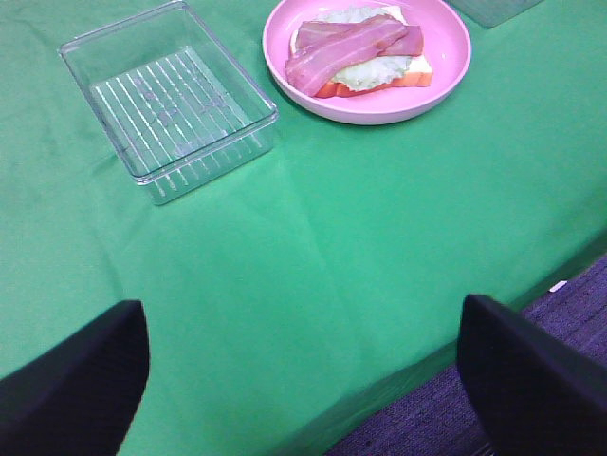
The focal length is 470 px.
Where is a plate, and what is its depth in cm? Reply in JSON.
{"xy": [448, 47], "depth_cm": 49.5}
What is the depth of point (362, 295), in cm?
36.7
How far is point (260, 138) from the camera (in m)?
0.42
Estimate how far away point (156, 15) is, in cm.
47.8
